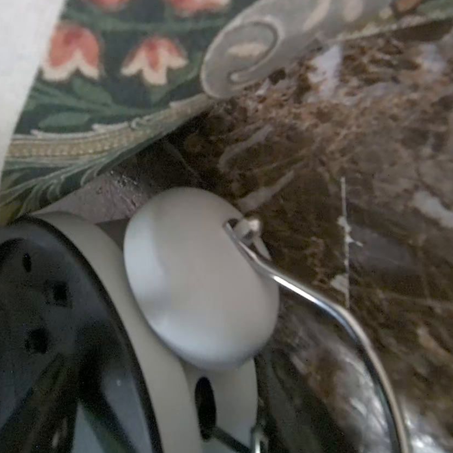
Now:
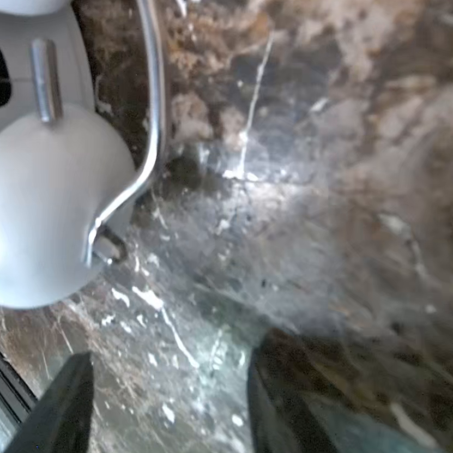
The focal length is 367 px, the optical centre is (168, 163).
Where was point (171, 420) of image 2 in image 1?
out of view
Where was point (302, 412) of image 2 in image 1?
on the gripper
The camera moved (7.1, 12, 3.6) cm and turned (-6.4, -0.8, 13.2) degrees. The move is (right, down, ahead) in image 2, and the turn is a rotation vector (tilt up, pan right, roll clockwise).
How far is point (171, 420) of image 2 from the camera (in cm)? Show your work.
Same point in image 1: out of view, so can't triangulate
Depth ≈ 13.0 cm
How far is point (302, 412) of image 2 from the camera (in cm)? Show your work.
Same point in image 1: it moves with the camera, so can't triangulate
Depth ≈ 7.2 cm
